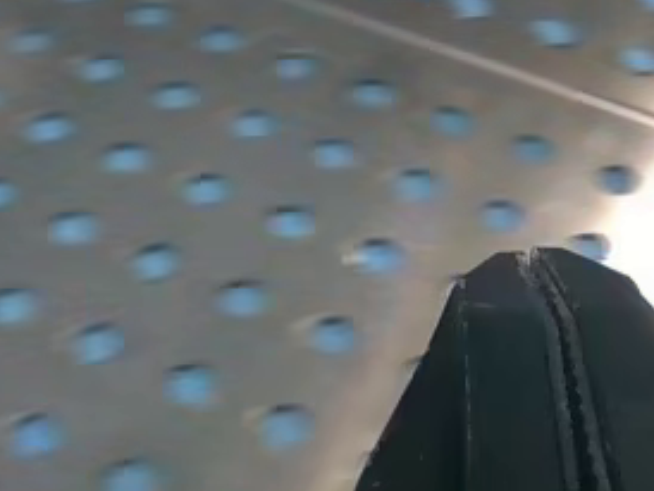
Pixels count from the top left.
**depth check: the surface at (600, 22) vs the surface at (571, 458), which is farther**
The surface at (600, 22).

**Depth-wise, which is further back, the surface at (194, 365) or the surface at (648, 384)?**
The surface at (194, 365).

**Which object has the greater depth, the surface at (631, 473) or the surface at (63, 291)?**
The surface at (63, 291).

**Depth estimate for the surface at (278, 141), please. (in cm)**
18.2 centimeters.

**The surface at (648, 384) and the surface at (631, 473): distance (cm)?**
0.9 centimeters.

